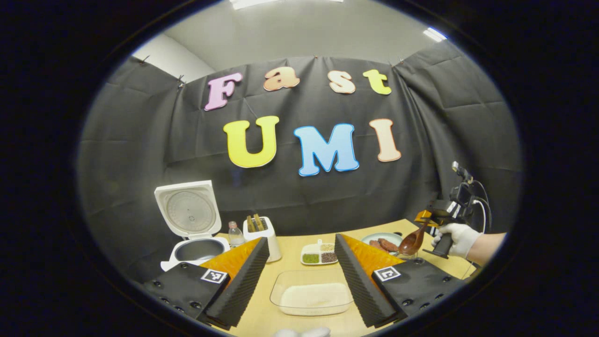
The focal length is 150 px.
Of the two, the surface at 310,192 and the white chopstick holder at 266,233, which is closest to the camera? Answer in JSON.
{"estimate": "white chopstick holder at 266,233"}
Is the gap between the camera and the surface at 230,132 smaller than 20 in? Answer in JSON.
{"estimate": false}
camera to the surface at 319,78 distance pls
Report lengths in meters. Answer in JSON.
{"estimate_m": 0.894}
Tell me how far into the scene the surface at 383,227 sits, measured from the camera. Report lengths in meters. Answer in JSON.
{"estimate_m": 0.750}
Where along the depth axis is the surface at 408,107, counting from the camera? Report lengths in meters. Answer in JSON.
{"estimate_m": 0.837}
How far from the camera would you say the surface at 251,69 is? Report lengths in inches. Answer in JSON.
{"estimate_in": 35.3}
